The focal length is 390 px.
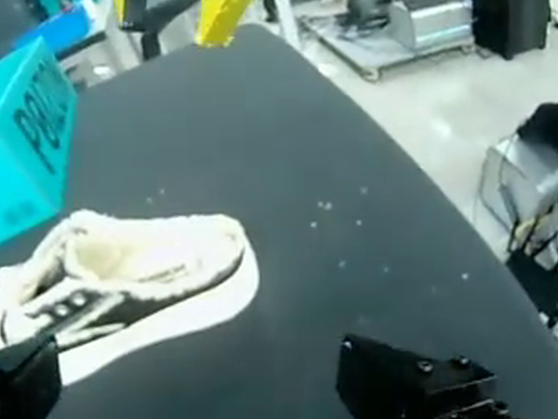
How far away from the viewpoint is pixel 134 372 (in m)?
0.270

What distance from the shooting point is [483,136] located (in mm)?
1403

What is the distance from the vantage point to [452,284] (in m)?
0.271

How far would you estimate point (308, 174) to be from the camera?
38.7 cm

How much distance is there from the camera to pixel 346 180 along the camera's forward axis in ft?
1.215

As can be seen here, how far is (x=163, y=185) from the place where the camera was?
1.385 feet

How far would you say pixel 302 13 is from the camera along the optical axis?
2564 mm

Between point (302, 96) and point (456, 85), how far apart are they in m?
1.518

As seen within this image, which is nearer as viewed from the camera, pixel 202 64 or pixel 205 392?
pixel 205 392

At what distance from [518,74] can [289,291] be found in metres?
1.994

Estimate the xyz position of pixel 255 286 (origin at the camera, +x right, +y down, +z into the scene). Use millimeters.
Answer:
(-18, 61, 305)

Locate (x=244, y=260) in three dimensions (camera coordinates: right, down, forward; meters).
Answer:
(-0.025, 0.038, 0.285)

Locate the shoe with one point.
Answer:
(123, 279)

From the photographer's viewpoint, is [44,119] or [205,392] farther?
[44,119]

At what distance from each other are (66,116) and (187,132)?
0.896ft

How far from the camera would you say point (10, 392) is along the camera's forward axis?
0.197ft

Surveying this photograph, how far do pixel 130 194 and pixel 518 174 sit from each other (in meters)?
0.927

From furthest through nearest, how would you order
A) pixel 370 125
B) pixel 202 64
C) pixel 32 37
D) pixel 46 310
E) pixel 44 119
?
pixel 32 37, pixel 202 64, pixel 44 119, pixel 370 125, pixel 46 310
